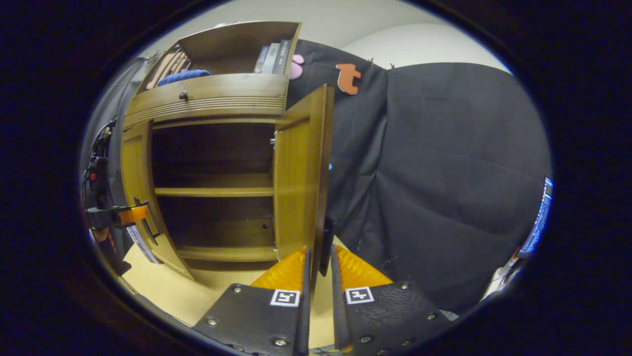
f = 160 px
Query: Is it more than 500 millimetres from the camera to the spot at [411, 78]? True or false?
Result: True
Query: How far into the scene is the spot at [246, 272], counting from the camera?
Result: 481 millimetres
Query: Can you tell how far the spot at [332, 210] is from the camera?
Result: 1046 millimetres
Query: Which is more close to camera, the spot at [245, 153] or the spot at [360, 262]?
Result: The spot at [360, 262]
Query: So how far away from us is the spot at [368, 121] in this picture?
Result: 926 millimetres
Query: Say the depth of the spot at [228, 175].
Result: 570 millimetres
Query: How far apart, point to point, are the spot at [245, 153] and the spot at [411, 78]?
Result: 1110 millimetres
